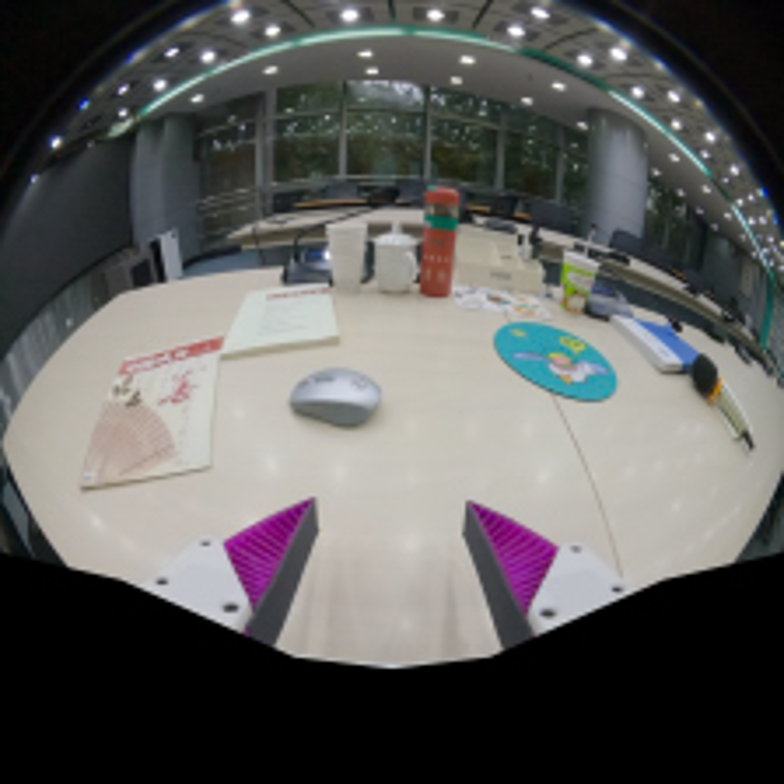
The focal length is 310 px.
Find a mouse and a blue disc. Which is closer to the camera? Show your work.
Mouse: pixel (337, 397), depth ~ 29.8 cm
Blue disc: pixel (558, 362), depth ~ 42.2 cm
Compare the depths: 29.8 < 42.2
Closer: mouse
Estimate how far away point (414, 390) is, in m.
0.361
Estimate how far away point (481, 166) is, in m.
3.997
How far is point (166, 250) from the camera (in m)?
2.891
